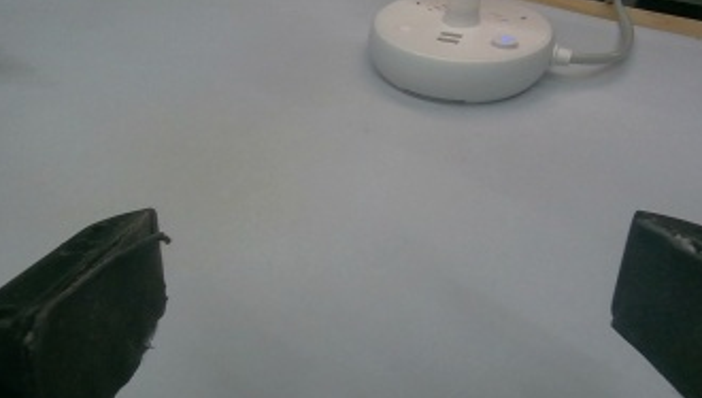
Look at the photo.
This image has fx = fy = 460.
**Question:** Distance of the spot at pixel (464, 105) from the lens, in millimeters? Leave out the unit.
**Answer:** 283

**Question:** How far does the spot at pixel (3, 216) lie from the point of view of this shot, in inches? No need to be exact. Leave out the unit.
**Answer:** 8

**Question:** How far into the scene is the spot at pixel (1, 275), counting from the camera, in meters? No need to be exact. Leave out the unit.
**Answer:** 0.19

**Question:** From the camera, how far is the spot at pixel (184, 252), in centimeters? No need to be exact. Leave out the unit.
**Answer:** 20

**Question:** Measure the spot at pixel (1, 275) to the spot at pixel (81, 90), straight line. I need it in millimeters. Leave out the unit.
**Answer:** 159

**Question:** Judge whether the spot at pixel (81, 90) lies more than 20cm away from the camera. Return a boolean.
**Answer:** true

